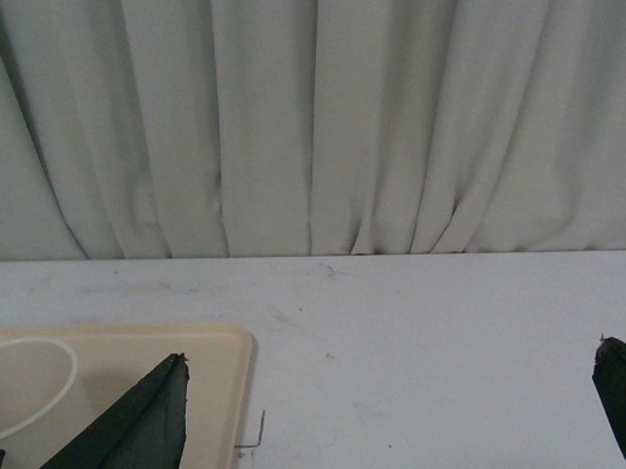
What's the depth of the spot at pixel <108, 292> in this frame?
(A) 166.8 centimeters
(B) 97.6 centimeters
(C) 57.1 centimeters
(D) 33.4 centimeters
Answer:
(C)
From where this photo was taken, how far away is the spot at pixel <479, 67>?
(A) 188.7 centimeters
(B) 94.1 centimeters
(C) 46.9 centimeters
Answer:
(C)
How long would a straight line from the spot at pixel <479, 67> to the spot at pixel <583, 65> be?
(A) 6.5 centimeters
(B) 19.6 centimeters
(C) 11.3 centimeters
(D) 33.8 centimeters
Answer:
(C)
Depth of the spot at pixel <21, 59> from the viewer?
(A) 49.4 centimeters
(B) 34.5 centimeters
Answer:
(A)
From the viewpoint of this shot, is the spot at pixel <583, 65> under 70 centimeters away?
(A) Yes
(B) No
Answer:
(A)
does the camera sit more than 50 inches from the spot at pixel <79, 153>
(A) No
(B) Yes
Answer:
(A)
